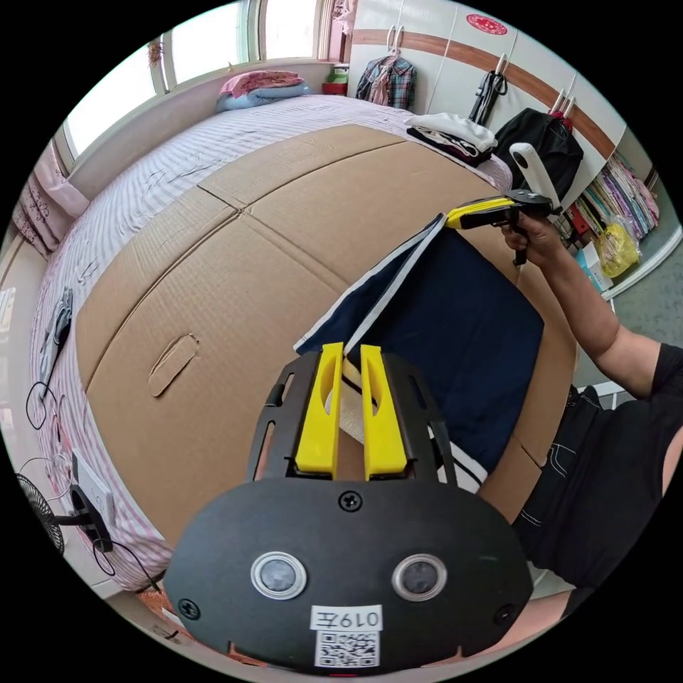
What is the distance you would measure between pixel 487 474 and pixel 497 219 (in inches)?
14.54

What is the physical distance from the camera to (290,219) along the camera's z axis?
315mm

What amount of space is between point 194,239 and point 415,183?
1.703 feet

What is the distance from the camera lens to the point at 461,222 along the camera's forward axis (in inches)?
10.42

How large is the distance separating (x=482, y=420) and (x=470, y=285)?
19.9 centimetres

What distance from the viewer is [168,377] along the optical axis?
0.22 meters

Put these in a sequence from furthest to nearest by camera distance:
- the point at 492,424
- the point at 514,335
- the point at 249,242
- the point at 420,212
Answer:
the point at 420,212 > the point at 249,242 > the point at 514,335 > the point at 492,424

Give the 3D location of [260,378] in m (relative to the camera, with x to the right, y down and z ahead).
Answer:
(-0.107, 0.040, 0.237)

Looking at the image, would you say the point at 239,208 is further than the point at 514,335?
Yes

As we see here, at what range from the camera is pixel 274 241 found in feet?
0.98

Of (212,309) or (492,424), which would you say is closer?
(492,424)

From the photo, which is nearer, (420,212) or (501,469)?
(501,469)

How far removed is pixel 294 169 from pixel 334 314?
17.07 inches

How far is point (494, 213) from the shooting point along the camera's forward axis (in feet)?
0.72

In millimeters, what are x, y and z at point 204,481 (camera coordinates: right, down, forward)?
(-187, 180, 190)

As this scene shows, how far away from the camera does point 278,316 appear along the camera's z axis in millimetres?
262

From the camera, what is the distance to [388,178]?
0.38 metres

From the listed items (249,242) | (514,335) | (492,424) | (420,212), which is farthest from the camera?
(420,212)

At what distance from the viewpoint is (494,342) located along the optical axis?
24.7cm

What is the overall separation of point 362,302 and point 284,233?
0.20 metres

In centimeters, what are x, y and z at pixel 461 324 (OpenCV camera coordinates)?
(15.9, -2.9, 24.7)

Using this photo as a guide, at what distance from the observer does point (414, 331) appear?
0.23m

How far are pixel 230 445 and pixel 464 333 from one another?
33.9 cm
